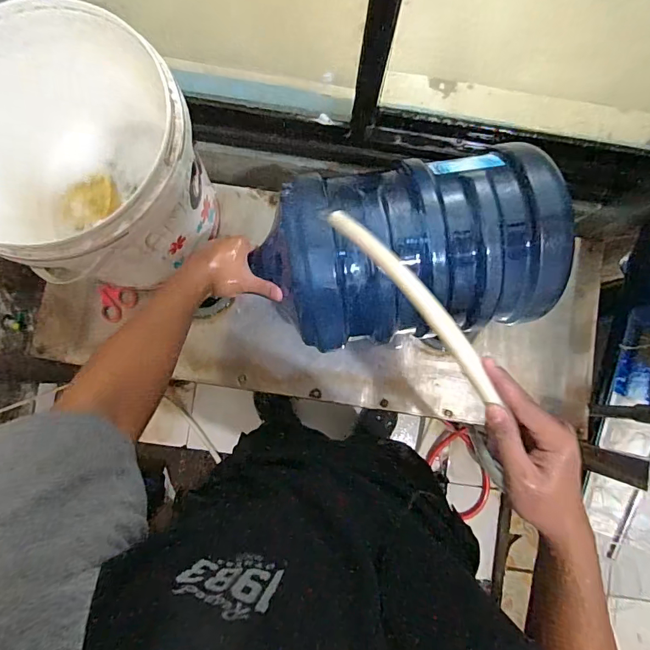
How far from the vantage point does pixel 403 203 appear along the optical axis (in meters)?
0.543

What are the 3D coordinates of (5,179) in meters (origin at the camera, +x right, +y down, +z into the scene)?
(-0.452, -0.206, 0.616)

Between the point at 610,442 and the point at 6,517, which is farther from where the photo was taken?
the point at 610,442

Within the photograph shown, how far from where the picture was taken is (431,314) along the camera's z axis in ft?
1.353

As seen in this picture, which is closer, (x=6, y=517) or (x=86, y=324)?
(x=6, y=517)

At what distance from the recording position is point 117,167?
748 millimetres

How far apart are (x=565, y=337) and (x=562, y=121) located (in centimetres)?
56.8

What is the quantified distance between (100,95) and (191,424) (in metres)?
1.006

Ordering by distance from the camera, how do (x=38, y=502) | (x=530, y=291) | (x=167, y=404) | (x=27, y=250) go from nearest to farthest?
(x=38, y=502)
(x=27, y=250)
(x=530, y=291)
(x=167, y=404)

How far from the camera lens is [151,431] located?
133.0 cm

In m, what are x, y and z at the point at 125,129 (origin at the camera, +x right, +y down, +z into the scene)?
(-0.329, -0.322, 0.718)

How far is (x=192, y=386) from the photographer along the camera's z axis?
1.398 metres

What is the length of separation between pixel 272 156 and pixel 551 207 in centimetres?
51.5

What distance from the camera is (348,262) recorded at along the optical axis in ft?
1.749

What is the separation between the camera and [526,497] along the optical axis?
0.367 meters

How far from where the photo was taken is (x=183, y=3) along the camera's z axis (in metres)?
0.565

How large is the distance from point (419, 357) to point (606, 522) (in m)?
0.512

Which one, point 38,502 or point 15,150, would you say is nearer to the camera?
point 38,502

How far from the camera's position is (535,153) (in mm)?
574

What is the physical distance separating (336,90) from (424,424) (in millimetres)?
1083

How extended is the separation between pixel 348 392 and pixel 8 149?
2.031 feet

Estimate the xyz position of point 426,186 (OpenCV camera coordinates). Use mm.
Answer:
(128, -175, 552)

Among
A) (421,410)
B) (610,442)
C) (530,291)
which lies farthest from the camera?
(610,442)
